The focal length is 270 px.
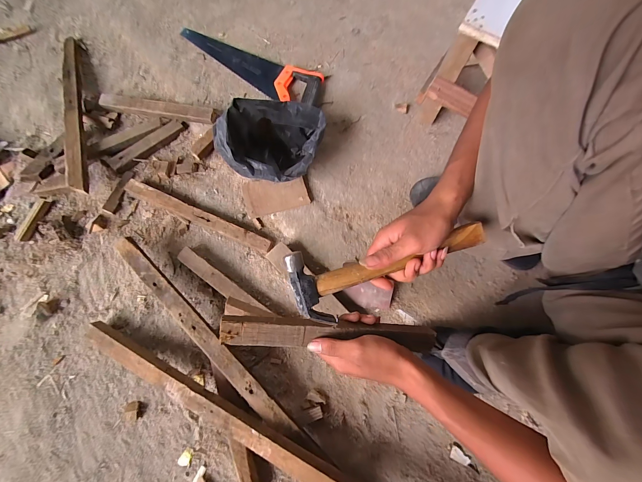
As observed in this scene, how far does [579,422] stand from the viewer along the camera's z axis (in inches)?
6.67

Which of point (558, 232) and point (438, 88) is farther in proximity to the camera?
point (438, 88)

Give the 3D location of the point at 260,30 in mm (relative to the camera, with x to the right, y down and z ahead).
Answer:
(-153, -537, 699)

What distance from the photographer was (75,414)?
0.46m

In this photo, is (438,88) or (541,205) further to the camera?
(438,88)

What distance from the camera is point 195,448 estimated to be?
45.5 cm

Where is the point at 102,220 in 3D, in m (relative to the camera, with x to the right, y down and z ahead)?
(-0.447, -0.042, 0.564)

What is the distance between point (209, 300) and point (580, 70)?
56.7 centimetres

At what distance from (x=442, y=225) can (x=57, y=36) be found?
1.03 m

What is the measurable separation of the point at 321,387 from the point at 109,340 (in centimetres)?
37.2

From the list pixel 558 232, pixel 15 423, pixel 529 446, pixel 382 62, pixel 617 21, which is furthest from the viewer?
pixel 382 62

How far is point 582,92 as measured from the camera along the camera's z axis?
0.18m

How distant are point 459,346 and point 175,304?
18.93 inches

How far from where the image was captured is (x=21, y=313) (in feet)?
1.66

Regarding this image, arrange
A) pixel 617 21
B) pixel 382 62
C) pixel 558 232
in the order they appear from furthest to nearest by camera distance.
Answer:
1. pixel 382 62
2. pixel 558 232
3. pixel 617 21

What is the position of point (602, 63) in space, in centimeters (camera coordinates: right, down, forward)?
(17.0, -10.7, 16.5)

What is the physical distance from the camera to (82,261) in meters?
0.54

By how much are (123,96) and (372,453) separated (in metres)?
0.88

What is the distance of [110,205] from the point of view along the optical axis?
0.57m

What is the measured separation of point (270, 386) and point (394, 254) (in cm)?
34.7

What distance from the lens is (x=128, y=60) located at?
675 mm

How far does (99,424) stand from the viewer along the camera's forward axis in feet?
1.52

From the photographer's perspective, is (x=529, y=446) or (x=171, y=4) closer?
(x=529, y=446)
